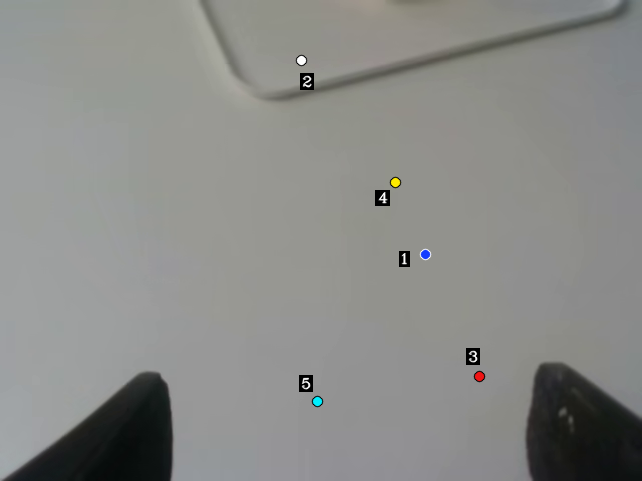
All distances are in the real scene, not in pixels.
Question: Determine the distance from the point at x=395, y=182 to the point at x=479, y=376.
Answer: It's about 0.149 m.

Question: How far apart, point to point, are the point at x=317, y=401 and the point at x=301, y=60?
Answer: About 0.283 m, straight-line.

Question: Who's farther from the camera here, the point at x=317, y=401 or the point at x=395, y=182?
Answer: The farther one is the point at x=395, y=182.

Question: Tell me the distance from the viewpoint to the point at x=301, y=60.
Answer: Approximately 0.504 m.

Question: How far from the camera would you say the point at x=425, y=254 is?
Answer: Close to 0.410 m.

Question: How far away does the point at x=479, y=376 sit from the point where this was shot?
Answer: Roughly 0.368 m from the viewpoint.

